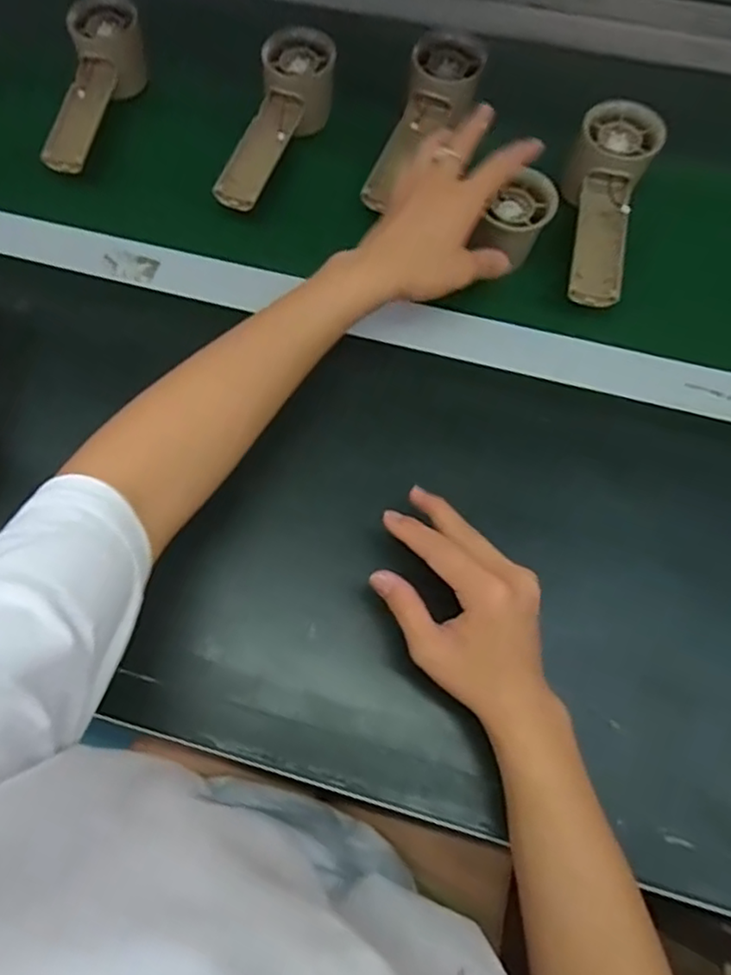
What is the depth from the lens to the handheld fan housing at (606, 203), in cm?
46.9
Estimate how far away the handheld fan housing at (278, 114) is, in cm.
50.7
